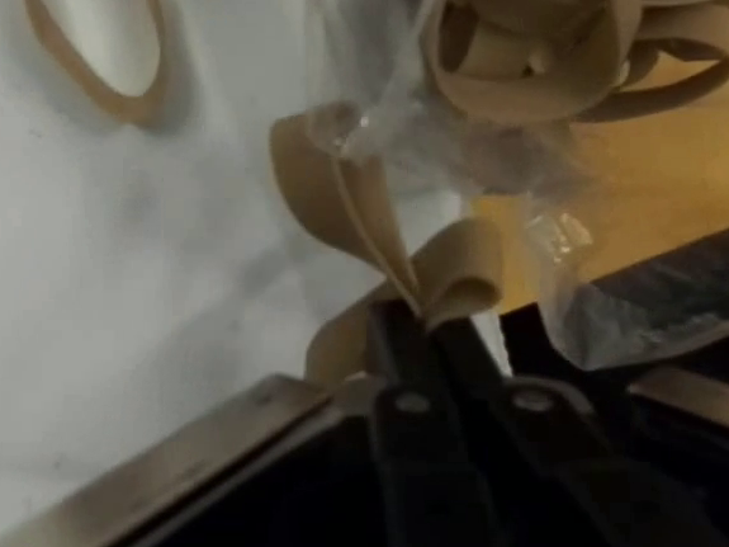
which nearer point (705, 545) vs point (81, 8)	Point (705, 545).
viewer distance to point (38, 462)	24.2 cm.
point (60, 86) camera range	18.4 cm.
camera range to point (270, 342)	23.3 cm.
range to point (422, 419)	11.8 cm.
